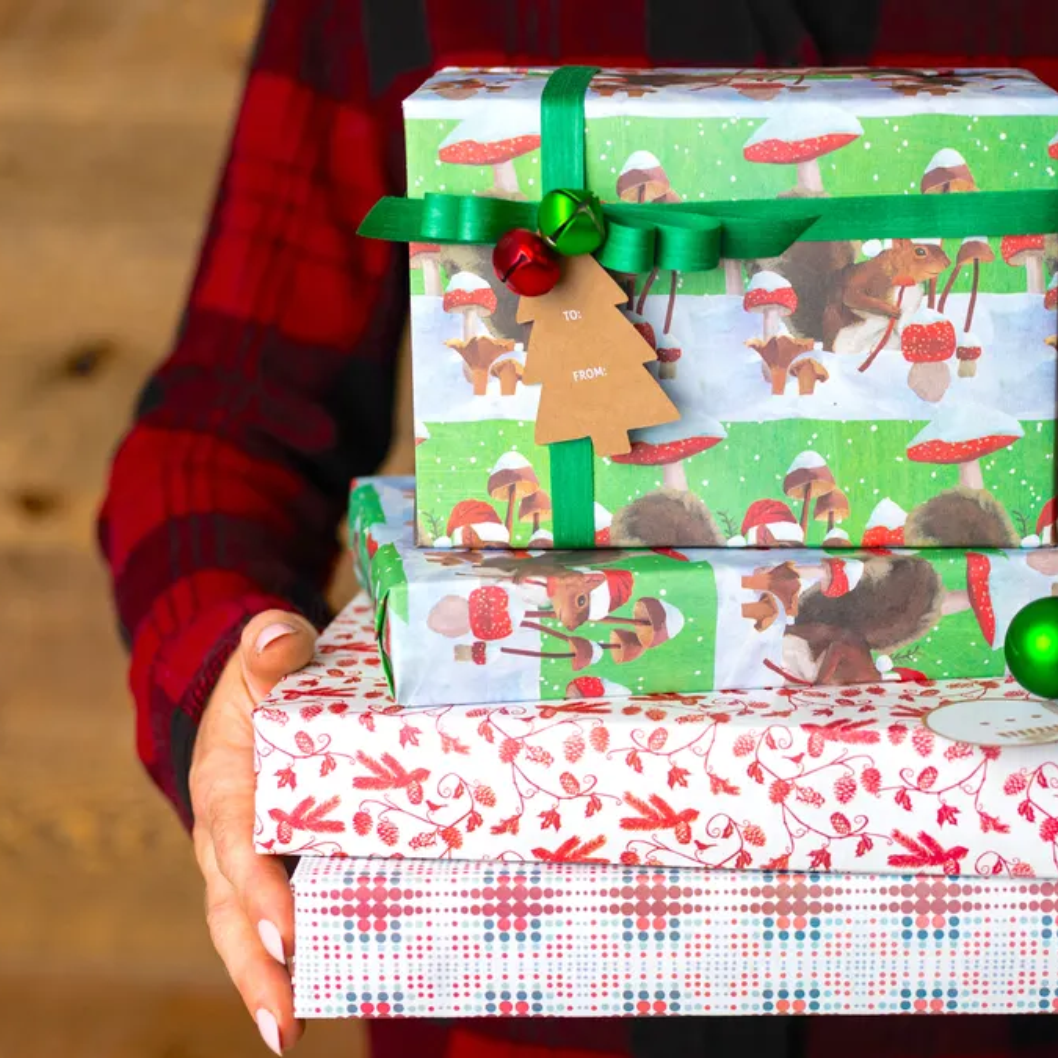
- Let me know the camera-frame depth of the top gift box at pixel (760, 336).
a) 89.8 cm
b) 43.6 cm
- a)
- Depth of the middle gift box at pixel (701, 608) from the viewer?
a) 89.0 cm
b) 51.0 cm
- a)
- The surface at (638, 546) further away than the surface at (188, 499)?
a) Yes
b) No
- b)
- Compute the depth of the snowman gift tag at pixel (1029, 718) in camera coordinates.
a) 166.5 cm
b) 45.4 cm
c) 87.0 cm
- c)
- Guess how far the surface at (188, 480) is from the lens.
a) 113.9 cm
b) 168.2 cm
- a)
